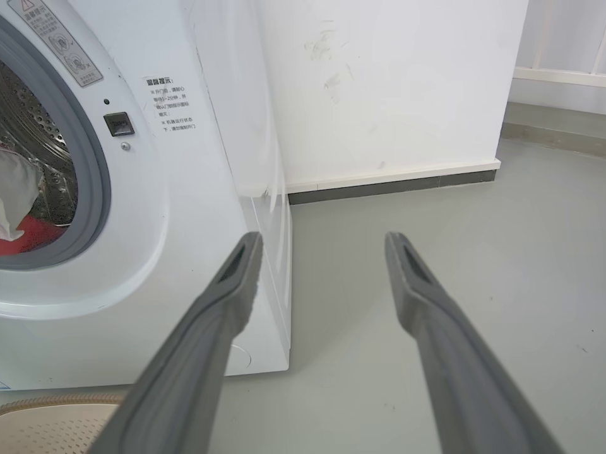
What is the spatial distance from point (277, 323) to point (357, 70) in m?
0.685

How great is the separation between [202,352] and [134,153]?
31.6 centimetres

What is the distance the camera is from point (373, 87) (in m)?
0.844

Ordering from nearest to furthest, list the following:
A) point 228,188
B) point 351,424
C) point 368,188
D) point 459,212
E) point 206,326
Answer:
point 206,326, point 228,188, point 351,424, point 459,212, point 368,188

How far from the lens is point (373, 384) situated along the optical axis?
0.544 m

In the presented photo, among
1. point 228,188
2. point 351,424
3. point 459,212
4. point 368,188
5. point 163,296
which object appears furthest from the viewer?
point 368,188

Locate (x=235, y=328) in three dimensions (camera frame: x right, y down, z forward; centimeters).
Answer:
(-1.8, 2.7, 8.5)

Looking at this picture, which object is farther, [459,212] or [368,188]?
[368,188]

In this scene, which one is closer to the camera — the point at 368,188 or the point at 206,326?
the point at 206,326

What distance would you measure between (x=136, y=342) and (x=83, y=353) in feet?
0.330

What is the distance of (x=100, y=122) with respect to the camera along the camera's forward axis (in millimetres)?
309

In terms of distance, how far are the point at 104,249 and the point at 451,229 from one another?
2.638 feet

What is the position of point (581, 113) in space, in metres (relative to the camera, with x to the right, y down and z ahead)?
(1.205, -0.494, 1.246)

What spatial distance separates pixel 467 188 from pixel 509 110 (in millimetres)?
620

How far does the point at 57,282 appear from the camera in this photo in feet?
1.444

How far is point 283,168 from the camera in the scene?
988 mm

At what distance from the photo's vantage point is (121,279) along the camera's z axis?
434 mm

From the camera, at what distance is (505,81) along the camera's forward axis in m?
0.824

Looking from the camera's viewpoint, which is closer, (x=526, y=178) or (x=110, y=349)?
(x=110, y=349)

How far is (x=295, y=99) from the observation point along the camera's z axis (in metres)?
0.867

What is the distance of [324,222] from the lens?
0.957m

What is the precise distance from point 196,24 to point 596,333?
81.1 cm

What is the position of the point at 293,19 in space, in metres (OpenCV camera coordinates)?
(-0.024, -0.512, 0.757)
